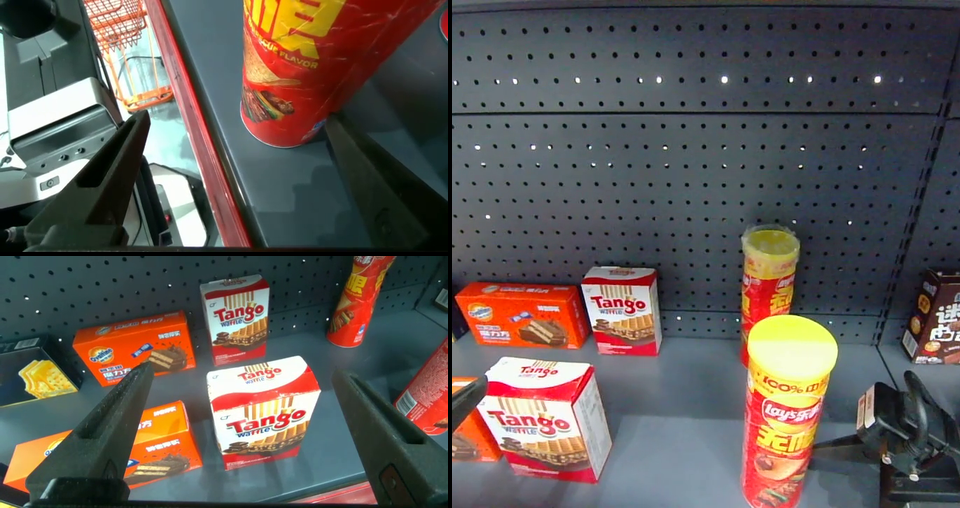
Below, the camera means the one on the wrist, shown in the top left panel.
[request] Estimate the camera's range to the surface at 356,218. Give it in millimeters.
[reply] roughly 166 mm
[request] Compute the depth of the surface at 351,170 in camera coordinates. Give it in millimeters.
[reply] roughly 97 mm
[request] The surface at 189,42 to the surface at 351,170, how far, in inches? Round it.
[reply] roughly 7 in
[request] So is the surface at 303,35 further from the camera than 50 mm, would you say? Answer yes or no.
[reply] yes
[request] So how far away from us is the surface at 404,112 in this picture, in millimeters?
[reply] roughly 188 mm
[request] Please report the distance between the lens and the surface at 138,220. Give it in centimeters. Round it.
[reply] roughly 30 cm
